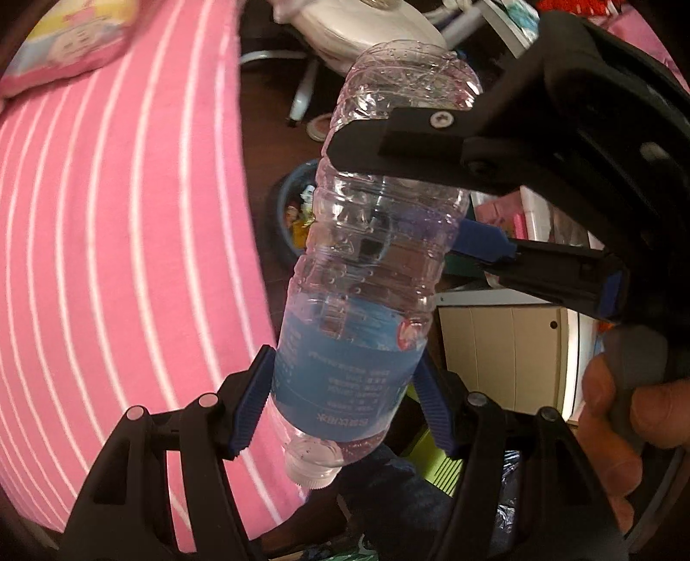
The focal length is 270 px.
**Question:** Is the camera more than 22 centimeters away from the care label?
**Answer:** no care label in view

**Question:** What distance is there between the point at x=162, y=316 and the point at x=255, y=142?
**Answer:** around 70.4 centimeters

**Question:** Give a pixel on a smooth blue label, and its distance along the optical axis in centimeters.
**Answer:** x=341, y=371, 9.1 centimeters

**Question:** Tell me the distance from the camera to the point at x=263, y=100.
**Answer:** around 75.7 centimeters

